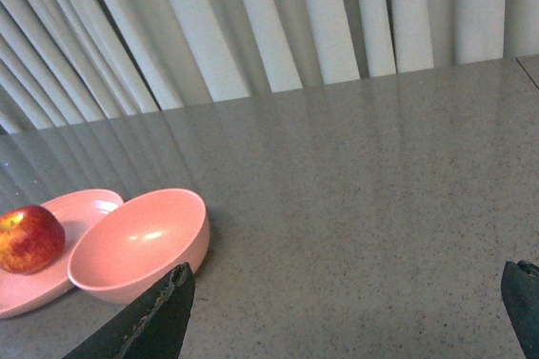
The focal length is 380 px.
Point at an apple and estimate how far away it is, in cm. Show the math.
Location: (32, 236)
Endpoints: (32, 205), (32, 272)
Span in the image = 272 - 205 = 67 px
Physical span ≈ 7.7 cm
Distance = focal length × physical span / span in the image = 380 × 7.7 / 67 = 43.7 cm
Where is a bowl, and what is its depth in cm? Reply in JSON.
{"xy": [157, 231], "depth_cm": 42.9}
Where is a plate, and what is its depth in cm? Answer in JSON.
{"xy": [79, 209], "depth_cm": 52.0}
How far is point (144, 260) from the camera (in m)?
0.40
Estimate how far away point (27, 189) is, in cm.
65.0
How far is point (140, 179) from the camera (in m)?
0.58
